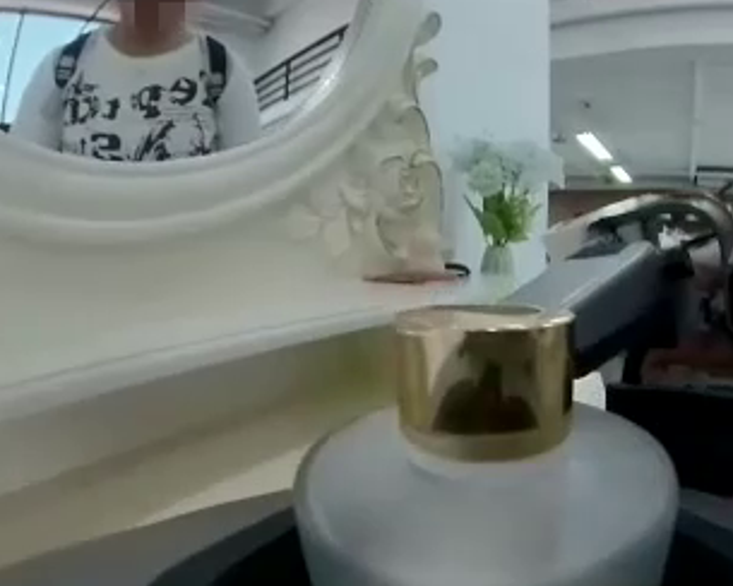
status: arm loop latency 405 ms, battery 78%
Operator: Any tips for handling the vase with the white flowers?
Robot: Grip gently and keep it upright.
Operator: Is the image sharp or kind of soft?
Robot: Fairly soft and blurry.
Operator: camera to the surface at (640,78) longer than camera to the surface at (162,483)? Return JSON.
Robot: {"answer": true}
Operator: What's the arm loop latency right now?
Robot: The arm loop latency is 405 ms.
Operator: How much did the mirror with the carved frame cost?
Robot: Can't tell from a photo.
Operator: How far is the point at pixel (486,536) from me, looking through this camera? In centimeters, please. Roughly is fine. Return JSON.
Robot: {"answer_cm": 6}
